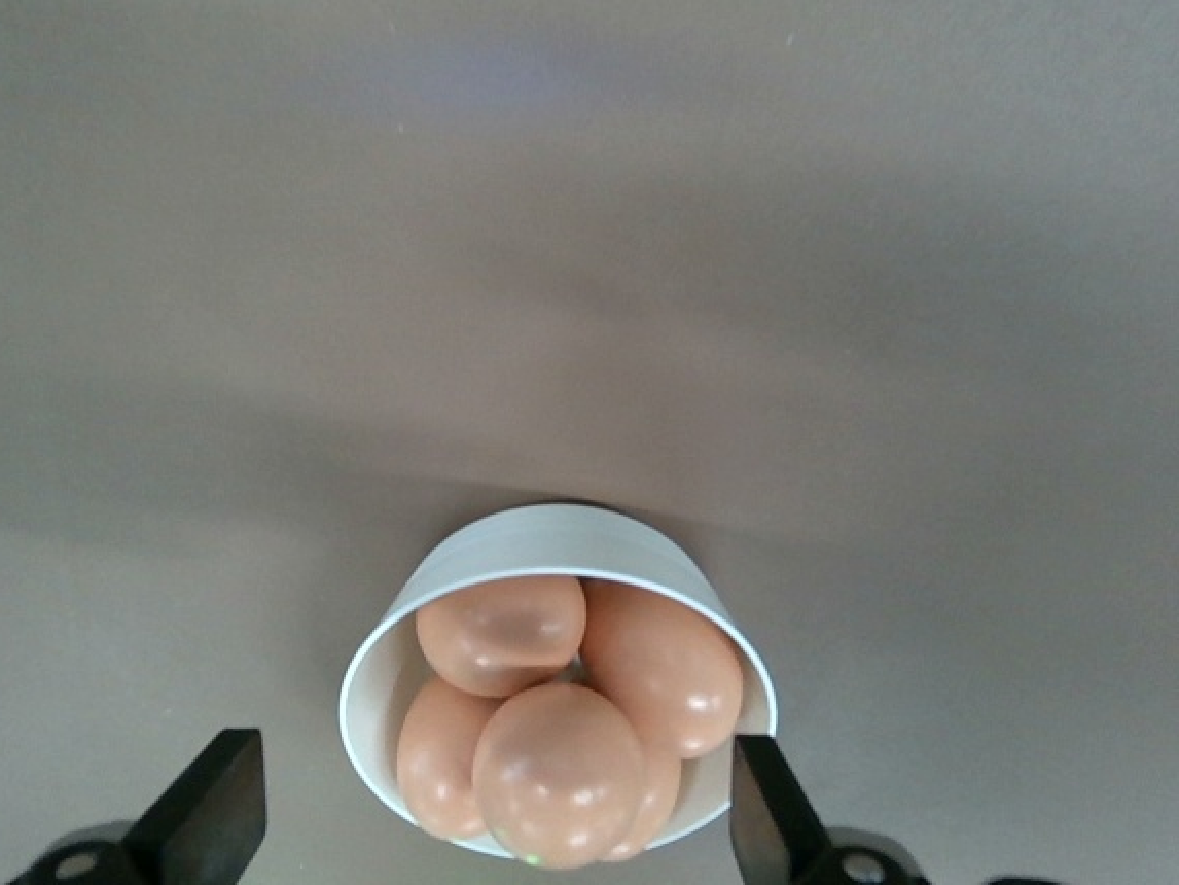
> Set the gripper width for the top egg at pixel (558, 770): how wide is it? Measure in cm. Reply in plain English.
The top egg at pixel (558, 770) is approximately 4.2 centimetres in width.
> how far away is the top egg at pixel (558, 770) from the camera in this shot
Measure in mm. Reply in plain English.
From the lens, the top egg at pixel (558, 770) is about 182 millimetres away.
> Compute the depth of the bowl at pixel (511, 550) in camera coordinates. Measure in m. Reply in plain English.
The camera sees the bowl at pixel (511, 550) at a depth of 0.199 metres.
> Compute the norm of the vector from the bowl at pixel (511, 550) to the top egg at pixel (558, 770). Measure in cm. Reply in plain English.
A straight line from the bowl at pixel (511, 550) to the top egg at pixel (558, 770) would be 5.3 centimetres long.
